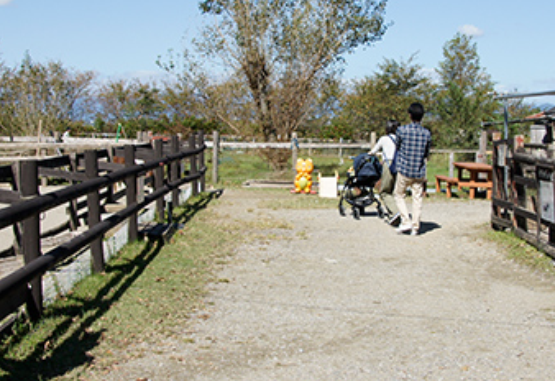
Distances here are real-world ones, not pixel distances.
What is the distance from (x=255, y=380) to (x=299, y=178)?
13.5 meters

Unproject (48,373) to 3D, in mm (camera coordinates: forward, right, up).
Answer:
(4868, -1449, -1159)

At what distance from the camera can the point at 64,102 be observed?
1703 inches

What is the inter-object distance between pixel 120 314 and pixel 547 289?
412cm

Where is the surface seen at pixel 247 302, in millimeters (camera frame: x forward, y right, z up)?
(6985, -277, -1041)

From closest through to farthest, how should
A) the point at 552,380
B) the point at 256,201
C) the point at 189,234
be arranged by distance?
the point at 552,380 → the point at 189,234 → the point at 256,201

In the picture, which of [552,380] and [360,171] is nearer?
[552,380]

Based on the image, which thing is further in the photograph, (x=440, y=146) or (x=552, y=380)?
(x=440, y=146)

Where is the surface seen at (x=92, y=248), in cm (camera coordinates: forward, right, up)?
(765, -185, -58)

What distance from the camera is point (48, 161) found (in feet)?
29.3

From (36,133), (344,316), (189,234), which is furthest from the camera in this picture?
(36,133)

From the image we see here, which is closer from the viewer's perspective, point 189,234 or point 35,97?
point 189,234

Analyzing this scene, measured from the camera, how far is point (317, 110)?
25.2m

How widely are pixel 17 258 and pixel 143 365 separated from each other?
217 centimetres

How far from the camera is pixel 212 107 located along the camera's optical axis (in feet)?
79.3

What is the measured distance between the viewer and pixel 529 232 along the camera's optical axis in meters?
10.2

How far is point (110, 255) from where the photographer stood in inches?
344

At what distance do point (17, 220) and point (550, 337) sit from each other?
158 inches

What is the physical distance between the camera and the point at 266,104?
23936 millimetres

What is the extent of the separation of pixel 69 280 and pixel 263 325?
2126mm

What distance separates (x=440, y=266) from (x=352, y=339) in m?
3.20

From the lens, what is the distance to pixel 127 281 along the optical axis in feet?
25.0

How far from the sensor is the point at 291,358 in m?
5.30
